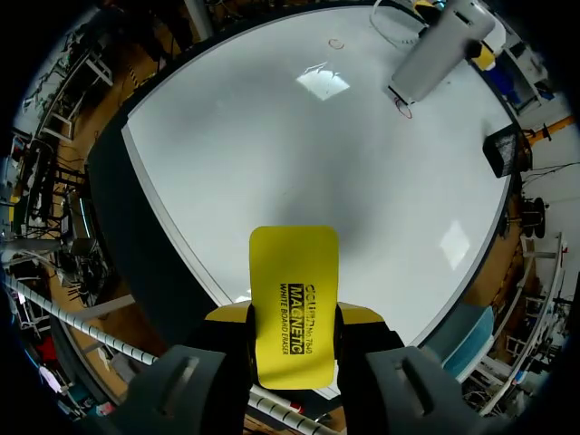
- Does the yellow rectangular eraser at x=292, y=300 lie beyond 20 centimeters of the camera? Yes or no?
- No.
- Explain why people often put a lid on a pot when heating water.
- A lid traps heat and steam, so the water boils sooner and less energy is wasted.
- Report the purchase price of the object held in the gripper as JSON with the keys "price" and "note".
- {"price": null, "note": "The purchase price can't be told from the photo."}
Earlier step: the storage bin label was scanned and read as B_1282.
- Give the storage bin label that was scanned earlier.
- The scanned storage bin label was B_1282.
- what depth is the surface at x=377, y=241 at
Answer in centimeters.
- 19.4 centimeters.
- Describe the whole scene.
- A gripper holds a yellow object with printed text above a large, glossy white surface with a dark edge. A light-coloured cylindrical object and a small black box sit near the edge of the surface. The surrounding room is cluttered with cables, frames and equipment on a brown floor.
- What's the distance between the yellow rectangular eraser at x=292, y=300 and the surface at x=130, y=223? Answer in centimeters.
- 25.2 centimeters.
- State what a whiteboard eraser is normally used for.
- Wiping marker off whiteboards
- Range to the surface at x=289, y=246? Answer in centimeters.
- 9.6 centimeters.
